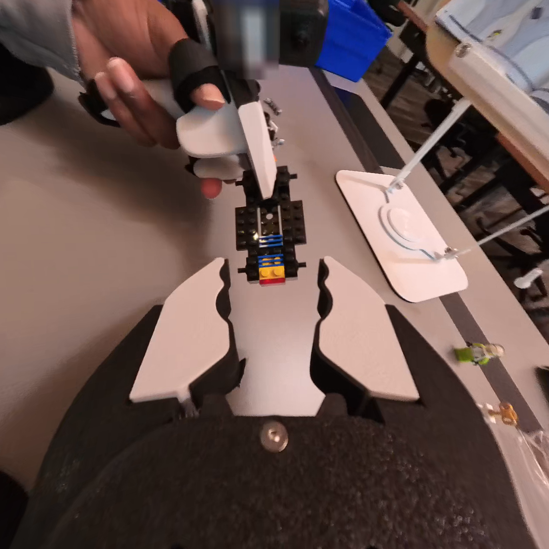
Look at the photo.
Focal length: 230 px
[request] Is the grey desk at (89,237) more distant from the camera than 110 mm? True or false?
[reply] true
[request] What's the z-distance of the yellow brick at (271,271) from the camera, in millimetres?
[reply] 144 mm
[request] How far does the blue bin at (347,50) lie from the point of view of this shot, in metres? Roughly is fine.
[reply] 0.52 m
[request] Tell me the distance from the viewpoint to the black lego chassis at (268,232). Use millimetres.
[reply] 155 mm
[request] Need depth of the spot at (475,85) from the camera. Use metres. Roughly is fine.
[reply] 0.23 m
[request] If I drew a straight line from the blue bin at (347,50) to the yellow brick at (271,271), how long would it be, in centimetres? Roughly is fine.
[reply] 65 cm
